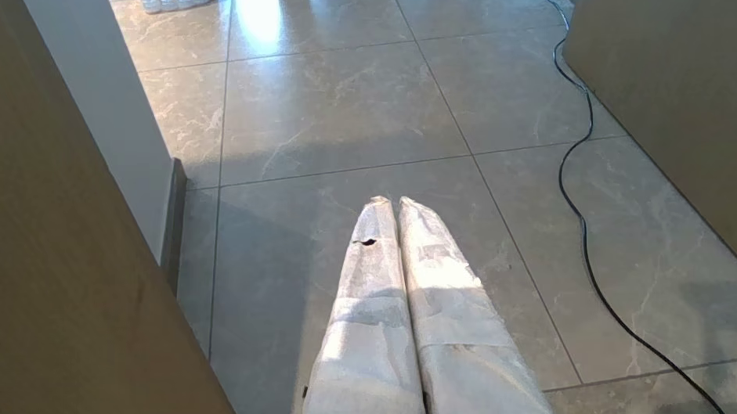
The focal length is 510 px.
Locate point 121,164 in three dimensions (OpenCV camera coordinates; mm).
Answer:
(-402, -67, 825)

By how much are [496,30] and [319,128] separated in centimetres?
77.3

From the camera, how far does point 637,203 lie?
44.17 inches

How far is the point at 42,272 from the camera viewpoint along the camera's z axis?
253 mm

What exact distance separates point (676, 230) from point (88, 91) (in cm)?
110.4

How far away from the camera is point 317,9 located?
1.901 m

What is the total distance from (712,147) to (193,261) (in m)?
1.052

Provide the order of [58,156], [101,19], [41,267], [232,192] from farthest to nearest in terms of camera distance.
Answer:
[232,192] → [101,19] → [58,156] → [41,267]

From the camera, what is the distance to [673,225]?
107.2cm

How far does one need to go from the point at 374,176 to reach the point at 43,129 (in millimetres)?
945

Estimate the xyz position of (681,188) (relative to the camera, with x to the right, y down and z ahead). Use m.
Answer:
(0.673, -0.038, 1.126)

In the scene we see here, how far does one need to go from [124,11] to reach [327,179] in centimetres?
130.9

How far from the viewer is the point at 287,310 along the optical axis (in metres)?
0.928

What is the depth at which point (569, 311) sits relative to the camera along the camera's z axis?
917 millimetres

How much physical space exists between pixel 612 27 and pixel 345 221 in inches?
32.65

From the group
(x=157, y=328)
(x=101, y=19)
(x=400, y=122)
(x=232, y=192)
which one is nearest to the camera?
(x=157, y=328)

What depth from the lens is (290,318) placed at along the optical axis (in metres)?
0.916

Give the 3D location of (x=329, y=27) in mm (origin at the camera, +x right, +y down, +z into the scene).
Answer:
(-134, -607, 1790)

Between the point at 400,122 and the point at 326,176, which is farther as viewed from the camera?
the point at 400,122

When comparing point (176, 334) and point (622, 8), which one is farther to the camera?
point (622, 8)

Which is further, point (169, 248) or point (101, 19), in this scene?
point (169, 248)

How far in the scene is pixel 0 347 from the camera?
0.208 metres

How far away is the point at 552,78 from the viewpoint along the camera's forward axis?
59.42 inches
